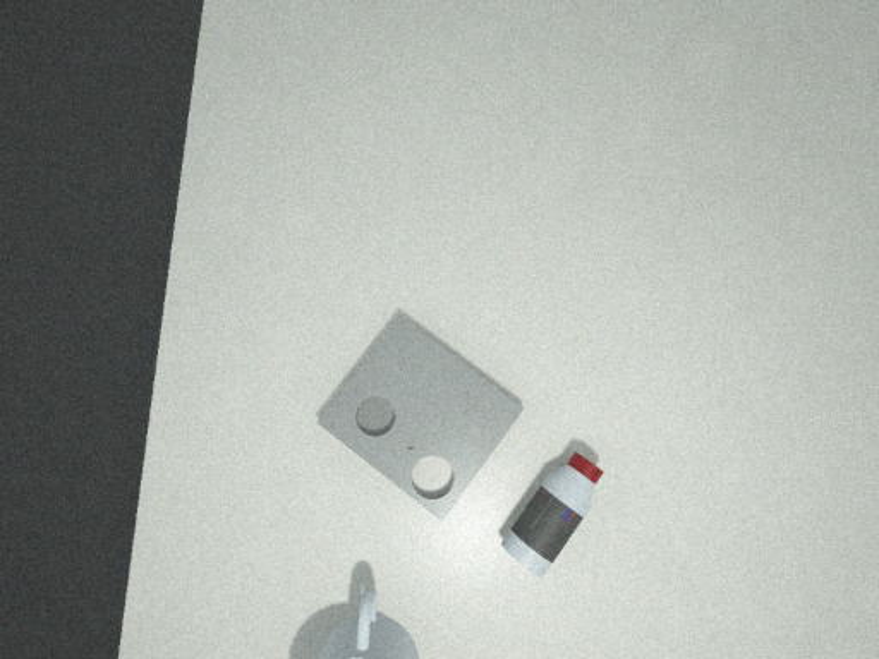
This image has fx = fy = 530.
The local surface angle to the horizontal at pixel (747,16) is 0 deg.
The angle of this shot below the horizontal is 83 deg.
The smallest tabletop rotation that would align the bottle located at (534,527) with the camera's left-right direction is 54 deg.
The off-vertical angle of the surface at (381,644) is 0 deg.
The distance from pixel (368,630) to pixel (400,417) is 16.7 centimetres.
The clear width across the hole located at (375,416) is 3.6 centimetres.
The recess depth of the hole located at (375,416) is 1.3 centimetres.
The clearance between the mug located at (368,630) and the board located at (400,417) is 7.5 centimetres.
